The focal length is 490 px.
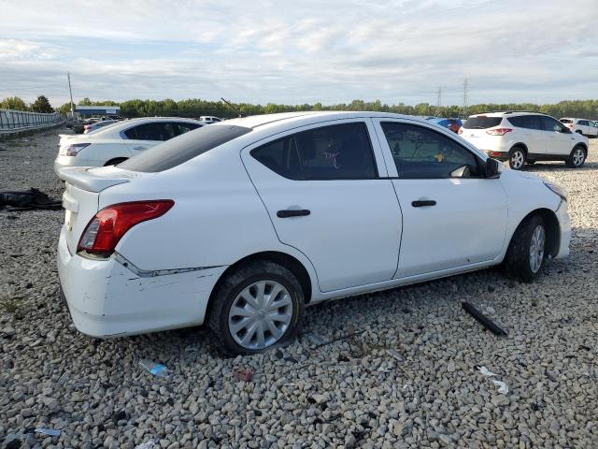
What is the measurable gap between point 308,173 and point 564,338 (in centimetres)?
235

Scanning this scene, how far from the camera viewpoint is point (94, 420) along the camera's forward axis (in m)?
2.76

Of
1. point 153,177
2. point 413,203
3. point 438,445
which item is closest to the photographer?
point 438,445

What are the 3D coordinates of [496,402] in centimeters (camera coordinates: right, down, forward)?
(120, 108, 296)

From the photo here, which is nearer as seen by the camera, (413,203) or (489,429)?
(489,429)

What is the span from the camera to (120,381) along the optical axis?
3.14m

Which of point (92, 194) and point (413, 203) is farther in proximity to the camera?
point (413, 203)

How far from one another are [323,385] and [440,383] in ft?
2.48

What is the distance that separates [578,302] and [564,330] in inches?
27.9

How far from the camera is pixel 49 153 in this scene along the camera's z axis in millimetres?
21969

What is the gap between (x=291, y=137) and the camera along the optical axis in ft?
11.7

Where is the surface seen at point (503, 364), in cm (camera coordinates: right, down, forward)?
(142, 97, 339)

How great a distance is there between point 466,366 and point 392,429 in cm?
93

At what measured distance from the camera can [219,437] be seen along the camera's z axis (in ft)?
8.68

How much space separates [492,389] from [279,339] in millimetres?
1453

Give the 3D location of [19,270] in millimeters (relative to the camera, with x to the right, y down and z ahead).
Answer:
(-2901, 479, 5055)

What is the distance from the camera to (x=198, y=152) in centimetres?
344

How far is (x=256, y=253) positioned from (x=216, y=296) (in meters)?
0.39

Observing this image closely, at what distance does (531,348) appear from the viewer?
3.61 metres

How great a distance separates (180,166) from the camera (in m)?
3.29

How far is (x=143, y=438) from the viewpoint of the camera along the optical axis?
8.62 feet

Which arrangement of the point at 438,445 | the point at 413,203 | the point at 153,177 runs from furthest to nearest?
the point at 413,203 → the point at 153,177 → the point at 438,445

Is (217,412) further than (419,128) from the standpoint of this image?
No
